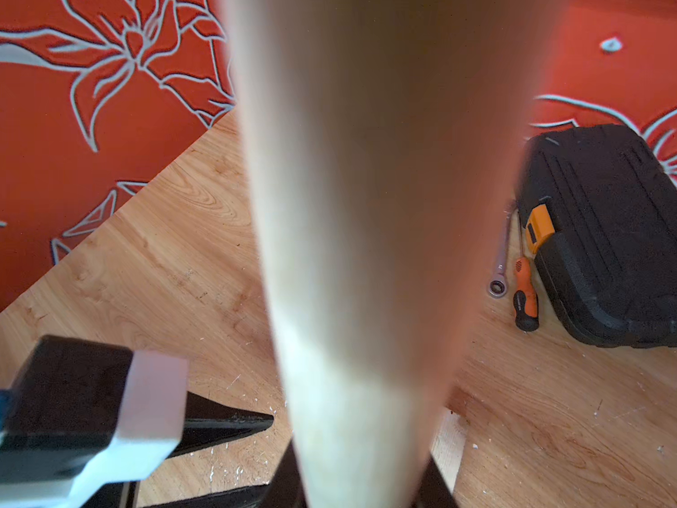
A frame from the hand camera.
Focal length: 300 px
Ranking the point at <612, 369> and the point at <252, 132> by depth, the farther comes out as the point at <612, 369>.
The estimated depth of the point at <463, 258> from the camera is 4.3 cm.
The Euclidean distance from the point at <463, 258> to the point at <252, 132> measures 3.4 cm.
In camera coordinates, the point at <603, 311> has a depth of 26.5 cm.
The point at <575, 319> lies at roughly 29.1 cm from the camera.
